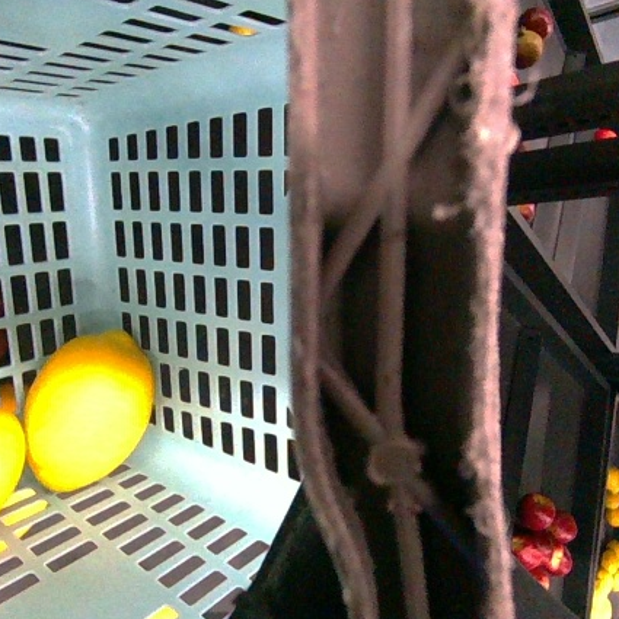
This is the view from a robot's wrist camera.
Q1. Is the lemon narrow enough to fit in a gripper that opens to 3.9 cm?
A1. no

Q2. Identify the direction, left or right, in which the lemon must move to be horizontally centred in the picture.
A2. right

